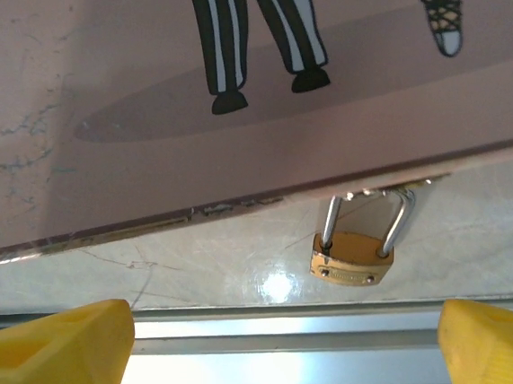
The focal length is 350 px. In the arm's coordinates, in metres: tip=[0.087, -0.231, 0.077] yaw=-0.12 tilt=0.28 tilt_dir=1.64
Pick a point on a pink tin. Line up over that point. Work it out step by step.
Pink tin: at (404, 104)
Going straight down, the gripper lands at: (292, 239)
Offset right in the picture ≈ 0.022 m
Offset up in the picture ≈ 0.054 m
Picture right, in the arm's axes = (cos(yaw), sin(yaw)) = (cos(-0.12), sin(-0.12)) = (0.993, -0.120)
Picture up, in the arm's axes = (-sin(yaw), cos(yaw)) = (0.120, 0.993)
Move = offset right · picture right + offset up · picture up = 0.022 · (0.993, -0.120) + 0.054 · (0.120, 0.993) = (0.028, 0.051) m
Goal = tip + move = (0.087, -0.231) + (0.028, 0.051) = (0.115, -0.180) m
Distance to move = √(0.028² + 0.051²) = 0.058 m
Lined up already (within 0.02 m)? 0.058 ≥ 0.02, so no
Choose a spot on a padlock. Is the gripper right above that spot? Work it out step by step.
Padlock: at (352, 261)
Going straight down, the gripper lands at: (292, 239)
Offset right in the picture ≈ 0.023 m
Offset up in the picture ≈ 0.000 m
Picture right, in the arm's axes = (cos(yaw), sin(yaw)) = (cos(-0.12), sin(-0.12)) = (0.993, -0.120)
Picture up, in the arm's axes = (-sin(yaw), cos(yaw)) = (0.120, 0.993)
Move = offset right · picture right + offset up · picture up = 0.023 · (0.993, -0.120) + 0.000 · (0.120, 0.993) = (0.023, -0.003) m
Goal = tip + move = (0.087, -0.231) + (0.023, -0.003) = (0.110, -0.234) m
Distance to move = √(0.023² + (-0.003)²) = 0.023 m
Lined up (within 0.02 m)? 0.023 ≥ 0.02, so no
